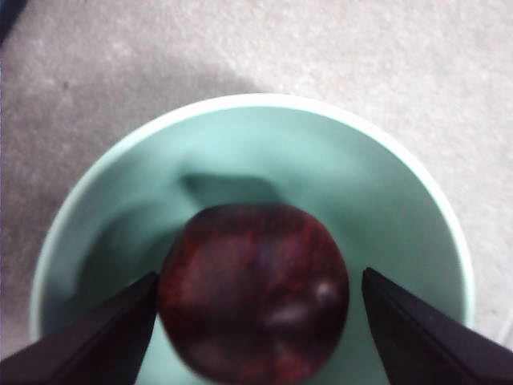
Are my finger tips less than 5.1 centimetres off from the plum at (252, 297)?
Yep.

